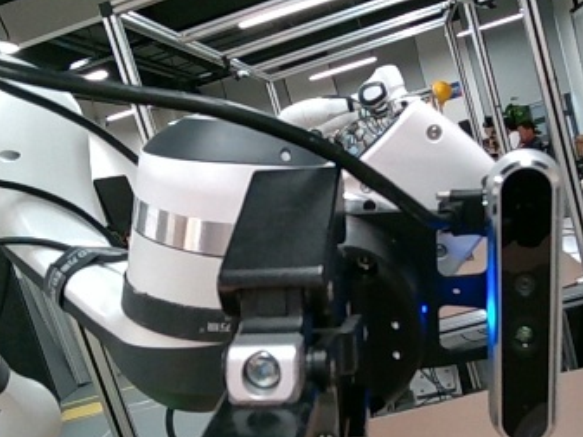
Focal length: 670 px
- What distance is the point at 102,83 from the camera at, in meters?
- The point at 102,83 appears at a camera distance of 0.256 m.
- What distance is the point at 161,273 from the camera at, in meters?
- The point at 161,273 appears at a camera distance of 0.284 m.
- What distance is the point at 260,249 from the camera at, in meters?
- The point at 260,249 appears at a camera distance of 0.178 m.
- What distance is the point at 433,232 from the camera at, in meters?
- The point at 433,232 appears at a camera distance of 0.250 m.
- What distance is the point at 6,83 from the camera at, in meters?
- The point at 6,83 appears at a camera distance of 0.398 m.
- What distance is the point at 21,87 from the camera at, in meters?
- The point at 21,87 appears at a camera distance of 0.452 m.
